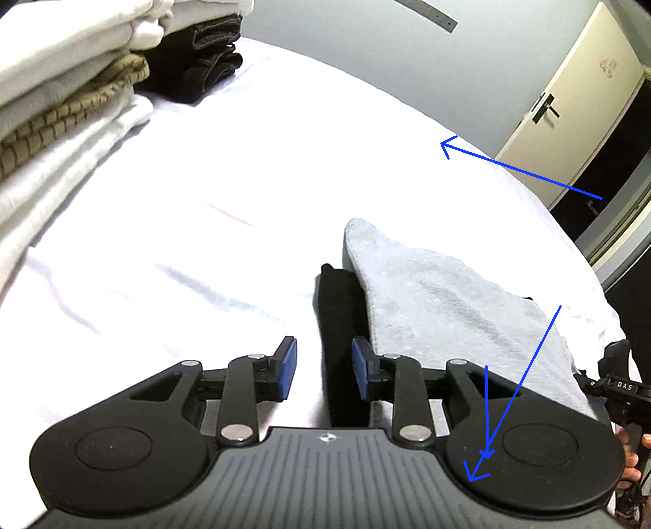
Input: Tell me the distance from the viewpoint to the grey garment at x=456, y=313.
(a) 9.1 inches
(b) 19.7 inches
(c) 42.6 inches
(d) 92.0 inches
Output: (a)
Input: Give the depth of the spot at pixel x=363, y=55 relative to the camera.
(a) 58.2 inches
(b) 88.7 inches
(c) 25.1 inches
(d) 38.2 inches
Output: (a)
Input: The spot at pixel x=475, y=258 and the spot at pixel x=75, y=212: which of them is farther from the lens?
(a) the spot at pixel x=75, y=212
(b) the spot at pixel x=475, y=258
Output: (b)
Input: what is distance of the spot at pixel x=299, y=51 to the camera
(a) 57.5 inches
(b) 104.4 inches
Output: (a)
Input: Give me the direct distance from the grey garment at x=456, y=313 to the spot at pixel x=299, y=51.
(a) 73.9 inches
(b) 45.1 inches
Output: (a)
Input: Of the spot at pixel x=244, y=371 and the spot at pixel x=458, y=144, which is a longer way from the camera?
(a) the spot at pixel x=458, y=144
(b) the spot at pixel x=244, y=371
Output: (a)
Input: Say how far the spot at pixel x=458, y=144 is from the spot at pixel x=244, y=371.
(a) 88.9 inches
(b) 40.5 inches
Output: (b)
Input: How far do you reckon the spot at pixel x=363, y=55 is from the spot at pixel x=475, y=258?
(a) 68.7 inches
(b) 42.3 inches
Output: (a)
